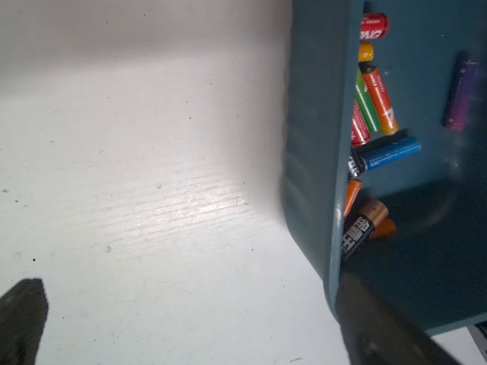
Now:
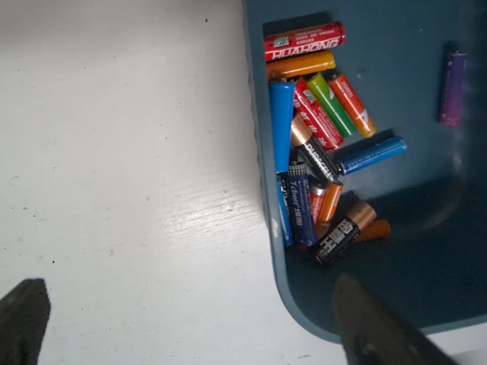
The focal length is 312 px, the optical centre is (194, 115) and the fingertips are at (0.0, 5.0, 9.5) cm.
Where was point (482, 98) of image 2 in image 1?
[484, 106]
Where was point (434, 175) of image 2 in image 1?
[434, 178]
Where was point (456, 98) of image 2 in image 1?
[464, 104]
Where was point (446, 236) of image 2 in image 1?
[440, 238]
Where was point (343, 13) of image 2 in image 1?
[384, 6]
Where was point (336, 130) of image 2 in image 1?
[365, 124]
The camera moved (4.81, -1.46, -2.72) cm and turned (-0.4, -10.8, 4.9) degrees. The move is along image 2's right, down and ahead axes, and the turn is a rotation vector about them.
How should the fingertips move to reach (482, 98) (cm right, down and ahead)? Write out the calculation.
Match in image 1: (484, 106)
Lens distortion: small
With the camera's turn undone = (484, 106) rotated by (0.4, 10.8, -4.9) degrees = (616, 68)
Disparity in x = 616 - 482 = 134 px
Pixels from centre = 616 - 194 = 422 px
Depth = (focal length * move right - pixels from centre * move ahead) / disparity = (312 * 4.81 - 422 * (-2.72)) / 134 = (1500.72 - (-1147.84)) / 134 = 2648.56 / 134 = 19.8 cm
Right of the camera = (x - centre x) * depth / focal length = (482 - 194) * 19.8 / 312 = 18.3 cm
Down from the camera = (y - centre y) * depth / focal length = (98 - 115) * 19.8 / 312 = -1.1 cm
From the fingertips = (right, down, depth) - fingertips = (18.3, -1.1, 19.8) - (0.0, 5.0, 9.5) = (18.3, -6.1, 10.3) cm
Is that point where the fingertips would close? no
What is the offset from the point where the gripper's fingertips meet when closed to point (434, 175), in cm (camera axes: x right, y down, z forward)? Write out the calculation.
Match in image 1: (434, 178)
Lens distortion: small
With the camera's turn undone = (434, 178) rotated by (0.4, 10.8, -4.9) degrees = (550, 160)
Disparity in x = 550 - 434 = 116 px
Pixels from centre = 550 - 194 = 356 px
Depth = (focal length * move right - pixels from centre * move ahead) / disparity = (312 * 4.81 - 356 * (-2.72)) / 116 = (1500.72 - (-968.32)) / 116 = 2469.04 / 116 = 21.3 cm
Right of the camera: about 16.4 cm
Down from the camera: about 3.8 cm
From the fingertips = (right, down, depth) - fingertips = (16.4, 3.8, 21.3) - (0.0, 5.0, 9.5) = (16.4, -1.2, 11.8) cm
Is that point where the fingertips would close? no
